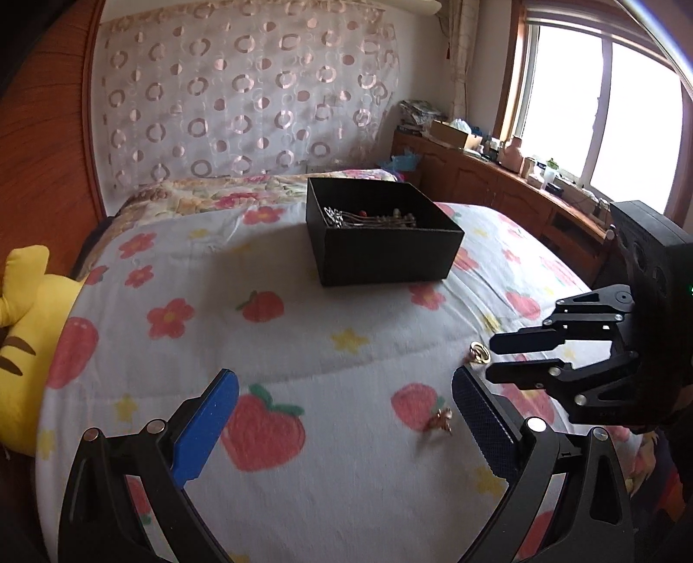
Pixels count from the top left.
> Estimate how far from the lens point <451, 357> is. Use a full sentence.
The range from the camera to point <451, 357> is 0.185 metres.
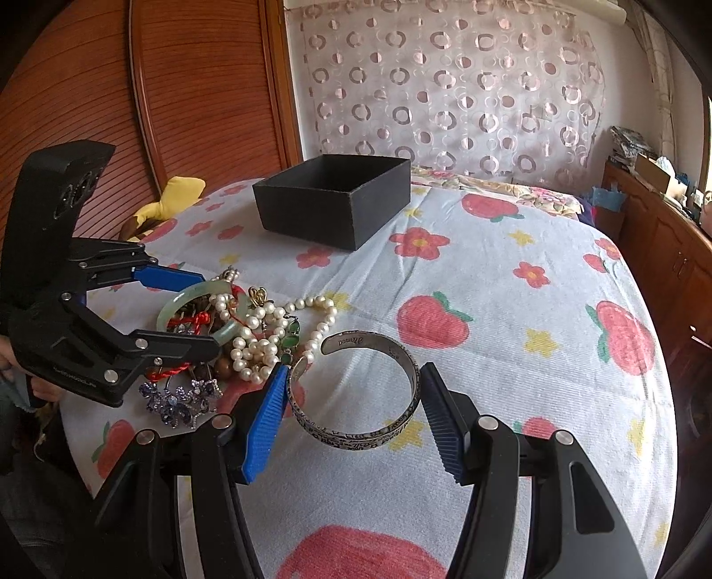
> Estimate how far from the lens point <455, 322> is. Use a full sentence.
The range from the camera to point <455, 322> is 0.172 metres.
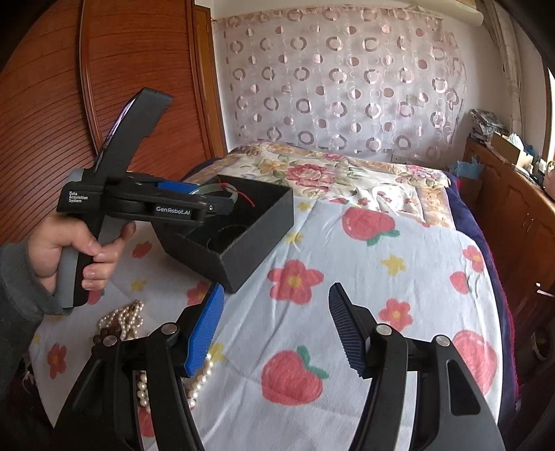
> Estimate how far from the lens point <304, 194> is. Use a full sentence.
The range from the camera to point <304, 194> is 0.875 metres.
